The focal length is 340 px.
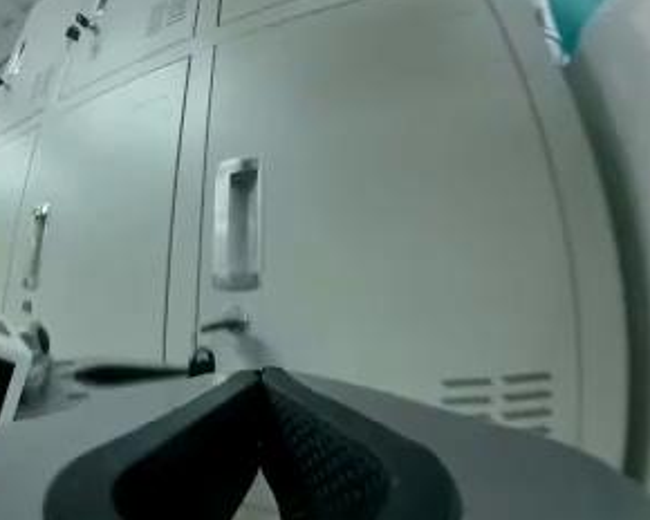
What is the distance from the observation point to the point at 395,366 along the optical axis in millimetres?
210

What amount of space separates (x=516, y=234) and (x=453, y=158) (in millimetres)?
63

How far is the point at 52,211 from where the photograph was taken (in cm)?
32.6

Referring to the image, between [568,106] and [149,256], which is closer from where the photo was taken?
[568,106]

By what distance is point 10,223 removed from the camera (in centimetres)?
35.4

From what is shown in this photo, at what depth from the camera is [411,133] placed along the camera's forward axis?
0.748 ft

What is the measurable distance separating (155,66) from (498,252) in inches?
15.06

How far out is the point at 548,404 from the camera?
0.185 metres

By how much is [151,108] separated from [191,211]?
5.62 inches

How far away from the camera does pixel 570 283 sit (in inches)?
7.52

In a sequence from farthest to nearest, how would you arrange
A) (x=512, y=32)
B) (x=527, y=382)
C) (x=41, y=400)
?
(x=512, y=32) > (x=527, y=382) > (x=41, y=400)

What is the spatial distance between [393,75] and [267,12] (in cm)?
15.8

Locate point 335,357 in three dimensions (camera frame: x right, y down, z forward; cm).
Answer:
(0.7, 6.3, 22.0)

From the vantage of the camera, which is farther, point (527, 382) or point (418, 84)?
point (418, 84)

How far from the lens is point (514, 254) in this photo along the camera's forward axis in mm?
202

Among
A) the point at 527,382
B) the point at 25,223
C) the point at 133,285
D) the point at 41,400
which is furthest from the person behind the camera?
the point at 25,223

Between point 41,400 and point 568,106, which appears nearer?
point 41,400

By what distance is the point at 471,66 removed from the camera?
8.76 inches

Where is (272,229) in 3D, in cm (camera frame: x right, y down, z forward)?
(-3.8, -2.2, 24.5)

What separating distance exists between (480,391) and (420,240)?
97 mm

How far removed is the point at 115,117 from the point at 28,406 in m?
0.319

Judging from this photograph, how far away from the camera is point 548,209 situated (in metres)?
0.199

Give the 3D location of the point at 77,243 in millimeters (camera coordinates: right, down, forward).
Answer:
(-262, -11, 302)
